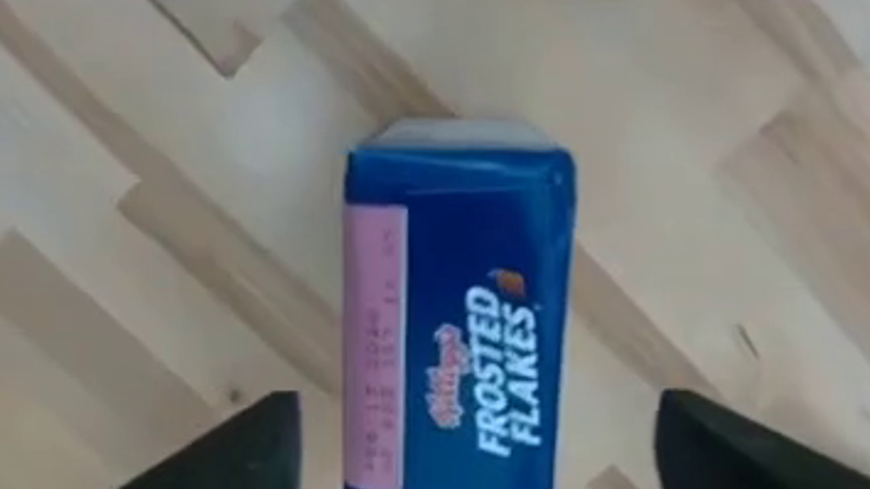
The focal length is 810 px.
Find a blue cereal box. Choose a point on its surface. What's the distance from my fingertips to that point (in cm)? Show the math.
Where the fingertips would meet: pixel (505, 435), depth ≈ 10.9 cm
Blue cereal box: pixel (458, 183), depth ≈ 13.2 cm
Ahead = object depth - fingertip depth = 13.2 - 10.9 = 2.3 cm
Right of the fingertips ≈ -0.5 cm
Down from the fingertips ≈ -3.7 cm
Distance = sqrt(ahead^2 + right^2 + down^2) = sqrt(2.3^2 + (-0.5)^2 + (-3.7)^2) = 4.4 cm
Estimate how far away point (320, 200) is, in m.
0.260
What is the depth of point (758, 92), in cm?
24.4
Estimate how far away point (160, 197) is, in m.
0.262
